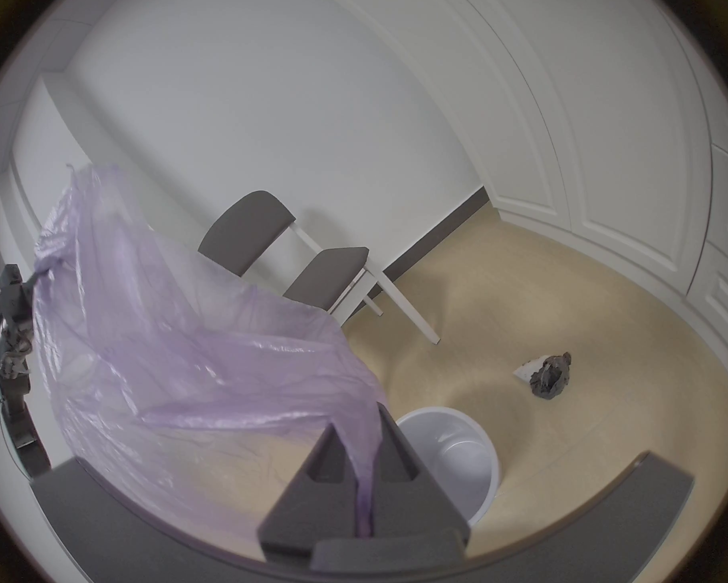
Between the spot at [272, 210] and the spot at [538, 344], which is nearer the lens?
Answer:
The spot at [538, 344]
Is the spot at [419, 229] more than 80 centimetres from where the picture was taken?
Answer:
Yes
The spot at [258, 201] — depth? Use cm.
Answer:
67.4 centimetres
